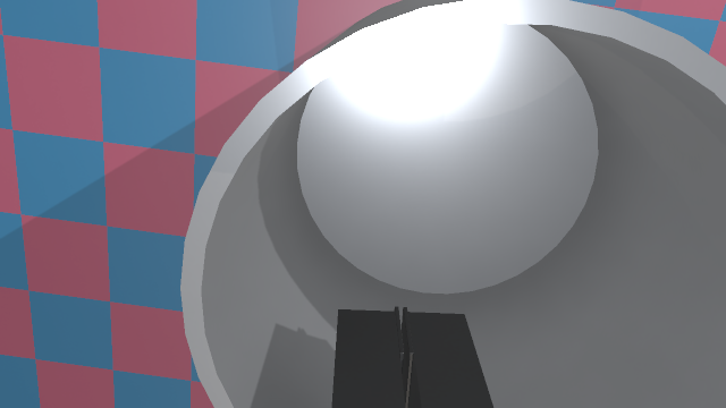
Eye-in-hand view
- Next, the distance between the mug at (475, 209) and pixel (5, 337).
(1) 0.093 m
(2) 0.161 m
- 2
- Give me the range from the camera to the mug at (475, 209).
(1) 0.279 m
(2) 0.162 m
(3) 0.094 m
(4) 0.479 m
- 2
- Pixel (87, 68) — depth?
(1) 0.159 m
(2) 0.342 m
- 1
